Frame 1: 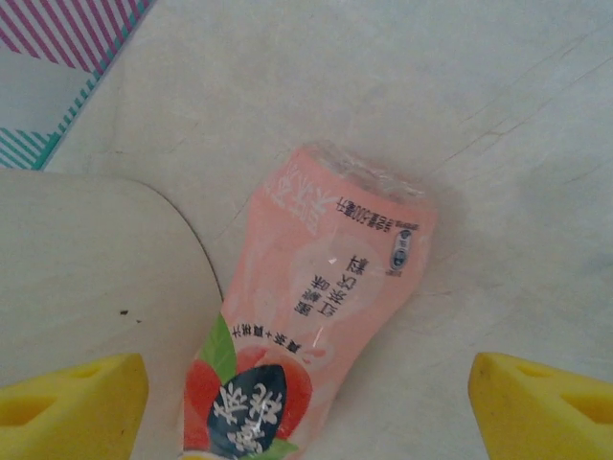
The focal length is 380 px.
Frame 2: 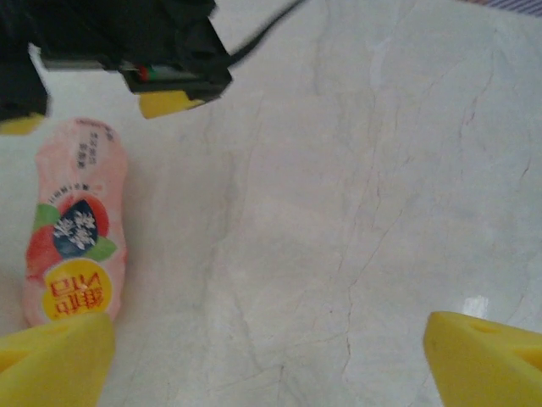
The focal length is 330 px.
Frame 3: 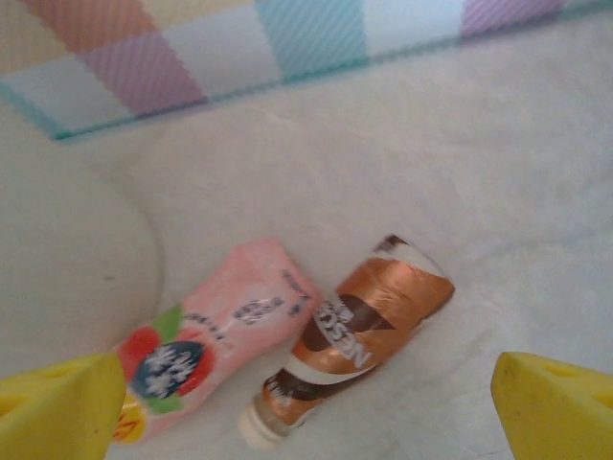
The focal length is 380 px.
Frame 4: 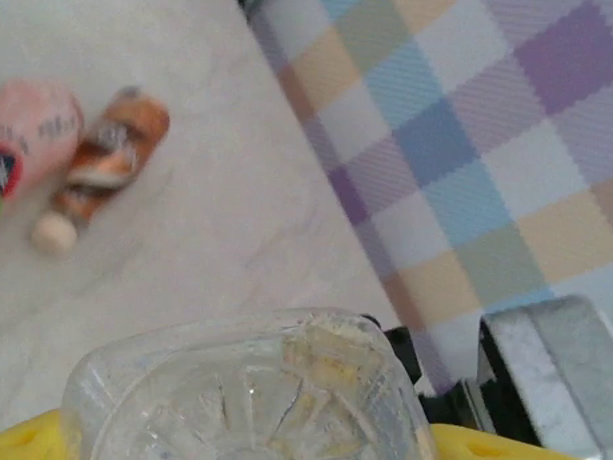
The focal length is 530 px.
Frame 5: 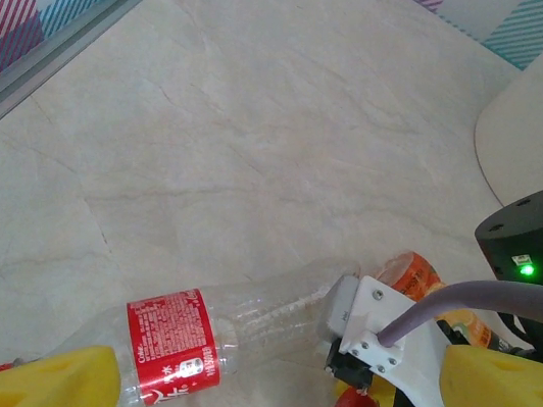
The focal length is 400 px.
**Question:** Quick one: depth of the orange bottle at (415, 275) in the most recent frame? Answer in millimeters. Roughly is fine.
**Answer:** About 292 mm.

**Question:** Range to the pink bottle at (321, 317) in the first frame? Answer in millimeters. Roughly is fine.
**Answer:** About 133 mm.

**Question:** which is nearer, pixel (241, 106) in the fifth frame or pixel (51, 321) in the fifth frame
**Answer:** Pixel (51, 321) in the fifth frame.

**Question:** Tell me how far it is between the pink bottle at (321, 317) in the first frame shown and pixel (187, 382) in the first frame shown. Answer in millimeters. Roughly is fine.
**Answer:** About 79 mm.

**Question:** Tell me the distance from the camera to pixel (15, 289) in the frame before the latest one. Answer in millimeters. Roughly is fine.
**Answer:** About 369 mm.

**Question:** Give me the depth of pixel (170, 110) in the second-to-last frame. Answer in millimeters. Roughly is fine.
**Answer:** About 563 mm.

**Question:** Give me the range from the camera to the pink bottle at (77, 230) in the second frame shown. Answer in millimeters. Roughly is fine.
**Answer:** About 240 mm.

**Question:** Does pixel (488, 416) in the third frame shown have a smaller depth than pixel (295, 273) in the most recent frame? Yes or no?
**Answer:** Yes.

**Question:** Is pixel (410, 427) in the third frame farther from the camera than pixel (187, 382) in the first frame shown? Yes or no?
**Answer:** Yes.

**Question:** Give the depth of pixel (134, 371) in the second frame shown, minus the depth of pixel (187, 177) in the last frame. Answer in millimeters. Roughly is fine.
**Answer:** -88 mm.

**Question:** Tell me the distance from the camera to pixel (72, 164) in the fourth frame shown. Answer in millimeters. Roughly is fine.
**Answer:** About 412 mm.

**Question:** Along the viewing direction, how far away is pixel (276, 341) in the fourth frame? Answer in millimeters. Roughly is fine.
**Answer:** About 84 mm.

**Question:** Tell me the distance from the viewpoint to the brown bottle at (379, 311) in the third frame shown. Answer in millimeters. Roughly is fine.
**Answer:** About 217 mm.

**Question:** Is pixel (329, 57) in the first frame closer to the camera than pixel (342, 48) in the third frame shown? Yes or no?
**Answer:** Yes.

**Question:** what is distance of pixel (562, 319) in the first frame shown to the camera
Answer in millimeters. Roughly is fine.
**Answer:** About 141 mm.

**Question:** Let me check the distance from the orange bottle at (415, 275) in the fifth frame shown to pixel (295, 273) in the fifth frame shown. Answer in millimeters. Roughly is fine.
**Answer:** About 96 mm.

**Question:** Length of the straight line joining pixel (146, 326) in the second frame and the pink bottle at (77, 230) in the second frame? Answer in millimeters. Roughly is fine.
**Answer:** About 94 mm.

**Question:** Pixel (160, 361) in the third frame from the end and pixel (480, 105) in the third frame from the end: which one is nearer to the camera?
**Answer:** Pixel (160, 361) in the third frame from the end.

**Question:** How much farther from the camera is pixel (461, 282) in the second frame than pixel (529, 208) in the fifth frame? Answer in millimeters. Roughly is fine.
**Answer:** 101 mm.

